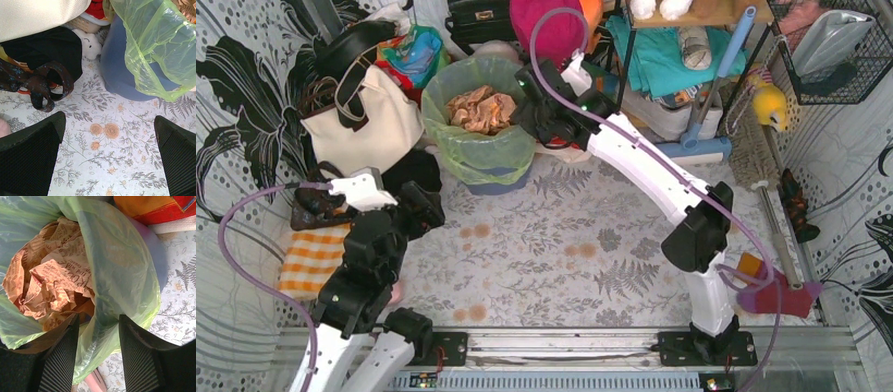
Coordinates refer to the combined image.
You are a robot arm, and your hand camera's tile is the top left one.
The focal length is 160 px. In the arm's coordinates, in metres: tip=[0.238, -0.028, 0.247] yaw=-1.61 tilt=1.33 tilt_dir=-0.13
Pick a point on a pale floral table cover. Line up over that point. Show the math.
Pale floral table cover: at (111, 130)
Going straight down, the gripper lands at: (72, 146)
Offset right in the image ≈ 0.089 m
Offset up in the image ≈ 0.045 m
Image right, in the arm's axes = (cos(yaw), sin(yaw)) = (cos(-1.61), sin(-1.61)) = (-0.039, -0.999)
Image up, in the arm's axes = (-sin(yaw), cos(yaw)) = (0.999, -0.039)
Move = offset right × image right + offset up × image up = 0.089 × (-0.039, -0.999) + 0.045 × (0.999, -0.039) = (0.041, -0.091) m
Target = tip + move = (0.238, -0.028) + (0.041, -0.091) = (0.279, -0.119) m
Length of the move = √(0.041² + (-0.091)²) = 0.100 m
Lined up before moving (within 0.02 m)? 0.100 ≥ 0.02, so no
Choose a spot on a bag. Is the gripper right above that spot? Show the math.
Bag: at (172, 53)
Going straight down, the gripper lands at: (72, 146)
Offset right in the image ≈ 0.083 m
Offset up in the image ≈ 0.096 m
Image right, in the arm's axes = (cos(yaw), sin(yaw)) = (cos(-1.61), sin(-1.61)) = (-0.039, -0.999)
Image up, in the arm's axes = (-sin(yaw), cos(yaw)) = (0.999, -0.039)
Move = offset right × image right + offset up × image up = 0.083 × (-0.039, -0.999) + 0.096 × (0.999, -0.039) = (0.093, -0.087) m
Target = tip + move = (0.238, -0.028) + (0.093, -0.087) = (0.331, -0.115) m
Length of the move = √(0.093² + (-0.087)²) = 0.127 m
Lined up (within 0.02 m)? 0.127 ≥ 0.02, so no
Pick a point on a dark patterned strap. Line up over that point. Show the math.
Dark patterned strap: at (42, 81)
Going straight down, the gripper lands at: (72, 146)
Offset right in the image ≈ -0.084 m
Offset up in the image ≈ 0.114 m
Image right, in the arm's axes = (cos(yaw), sin(yaw)) = (cos(-1.61), sin(-1.61)) = (-0.039, -0.999)
Image up, in the arm's axes = (-sin(yaw), cos(yaw)) = (0.999, -0.039)
Move = offset right × image right + offset up × image up = -0.084 × (-0.039, -0.999) + 0.114 × (0.999, -0.039) = (0.117, 0.079) m
Target = tip + move = (0.238, -0.028) + (0.117, 0.079) = (0.355, 0.051) m
Length of the move = √(0.117² + 0.079²) = 0.141 m
Lined up before moving (within 0.02 m)? 0.141 ≥ 0.02, so no
